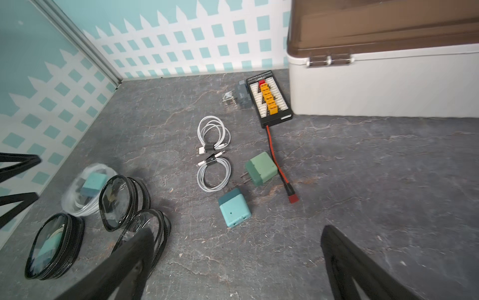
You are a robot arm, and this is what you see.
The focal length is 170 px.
Measured across, the teal adapter at (x=233, y=206) comes to 0.042 m.
